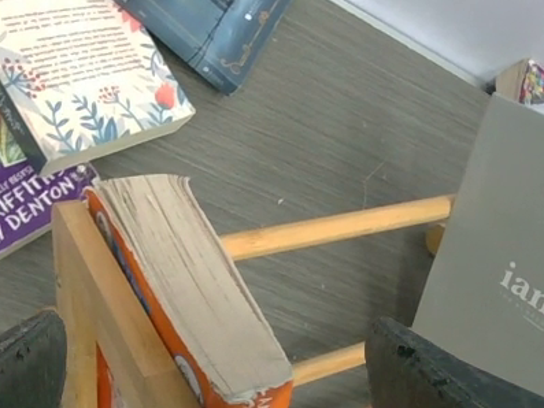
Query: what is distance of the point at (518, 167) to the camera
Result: 34 cm from the camera.
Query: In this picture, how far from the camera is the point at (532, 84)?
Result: The depth is 63 cm.
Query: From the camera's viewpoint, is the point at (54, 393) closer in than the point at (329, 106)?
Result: yep
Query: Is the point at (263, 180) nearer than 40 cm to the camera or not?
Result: nope
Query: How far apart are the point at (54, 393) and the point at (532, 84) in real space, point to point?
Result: I'd say 61 cm.
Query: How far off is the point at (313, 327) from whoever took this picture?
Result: It's about 46 cm away.
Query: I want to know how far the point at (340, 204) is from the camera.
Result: That's 51 cm.
